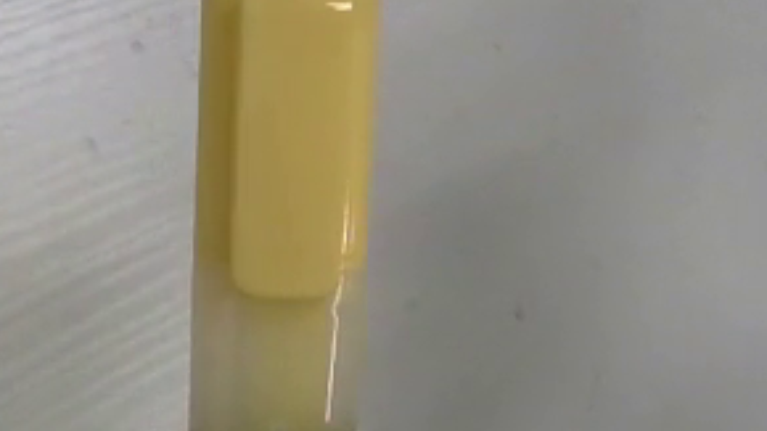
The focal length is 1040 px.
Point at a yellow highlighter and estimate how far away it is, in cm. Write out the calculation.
Pixel: (289, 19)
Edges: (190, 374), (354, 379)
Size in pixels = sqrt((354 - 190)^2 + (379 - 374)^2) = 164 px
Physical size: about 2.2 cm
Distance = focal length * physical size / size in pixels = 1040 * 2.2 / 164 = 14.0 cm
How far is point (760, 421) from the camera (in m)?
0.33
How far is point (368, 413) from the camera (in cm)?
25.2
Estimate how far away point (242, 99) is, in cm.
13.0
